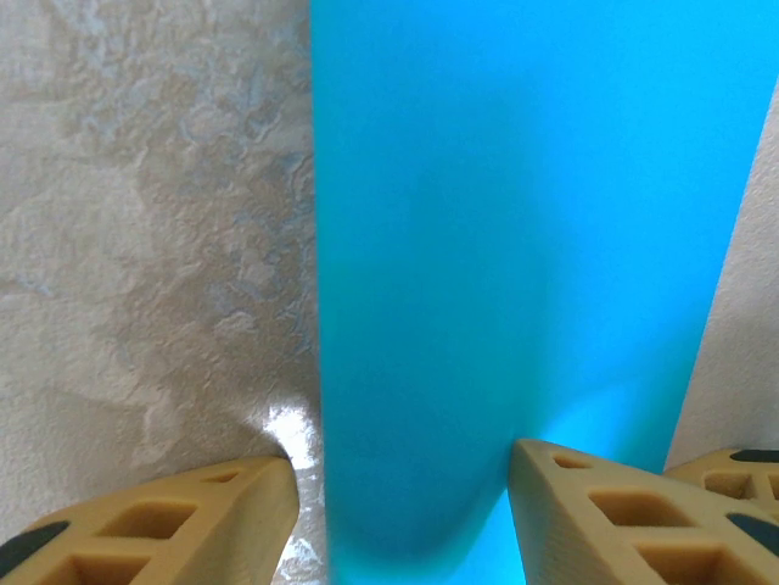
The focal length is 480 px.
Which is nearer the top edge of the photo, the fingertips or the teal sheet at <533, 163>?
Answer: The teal sheet at <533, 163>
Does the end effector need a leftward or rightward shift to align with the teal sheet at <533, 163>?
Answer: Right
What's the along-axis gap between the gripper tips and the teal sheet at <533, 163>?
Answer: 1.0 centimetres
